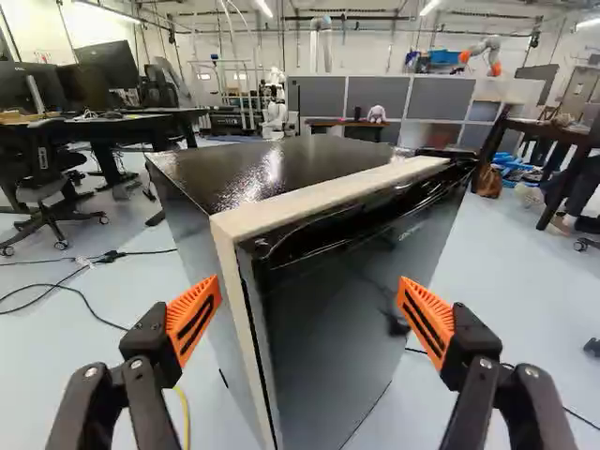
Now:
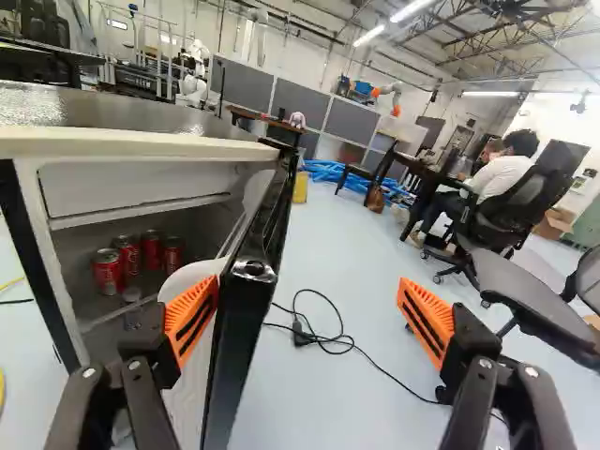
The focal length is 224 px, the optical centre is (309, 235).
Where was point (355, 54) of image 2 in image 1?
[424, 24]
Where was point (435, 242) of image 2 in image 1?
[592, 226]
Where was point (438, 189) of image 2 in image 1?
[590, 155]
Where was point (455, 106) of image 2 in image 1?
[567, 44]
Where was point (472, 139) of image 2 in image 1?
[598, 79]
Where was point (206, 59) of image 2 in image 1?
[283, 83]
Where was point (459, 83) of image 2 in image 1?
[569, 15]
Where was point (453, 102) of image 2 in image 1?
[563, 40]
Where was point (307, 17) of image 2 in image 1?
[363, 7]
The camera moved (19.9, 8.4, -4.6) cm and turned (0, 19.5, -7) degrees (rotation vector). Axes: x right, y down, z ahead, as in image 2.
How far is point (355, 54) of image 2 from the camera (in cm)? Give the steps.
In image 1: (424, 24)
Lens distortion: too large to triangulate
Depth by eye ≈ 644.6 cm
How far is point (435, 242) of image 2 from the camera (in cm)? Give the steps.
In image 1: (592, 226)
Lens distortion: too large to triangulate
Depth by eye ≈ 244.8 cm
